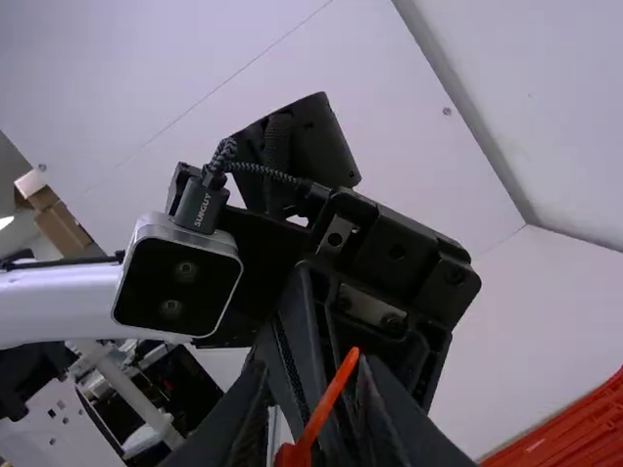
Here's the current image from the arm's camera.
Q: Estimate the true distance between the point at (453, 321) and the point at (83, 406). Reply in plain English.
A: A straight line from the point at (453, 321) to the point at (83, 406) would be 0.377 metres long.
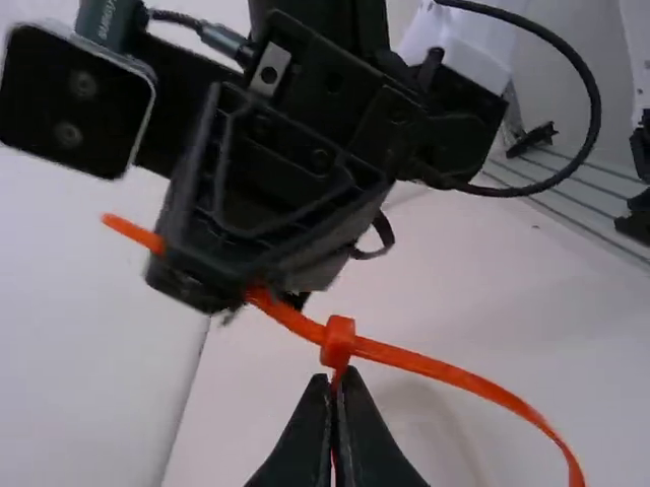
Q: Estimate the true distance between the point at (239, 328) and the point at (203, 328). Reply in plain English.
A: A straight line from the point at (239, 328) to the point at (203, 328) would be 0.103 metres long.
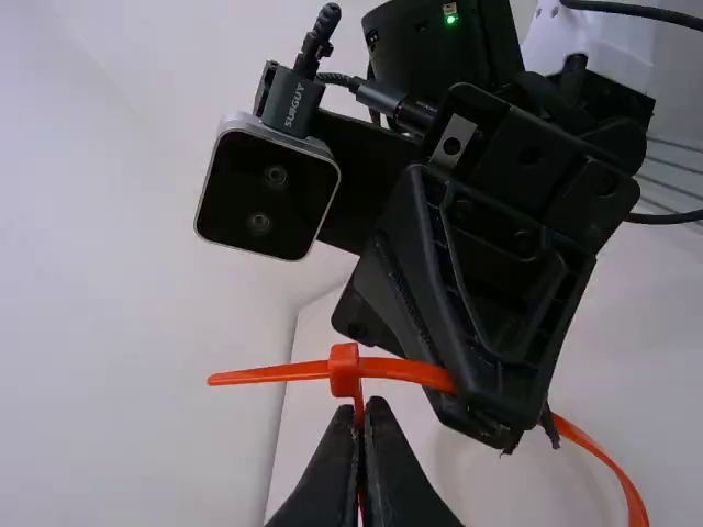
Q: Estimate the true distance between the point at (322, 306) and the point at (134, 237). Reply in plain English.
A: A straight line from the point at (322, 306) to the point at (134, 237) would be 0.453 metres long.
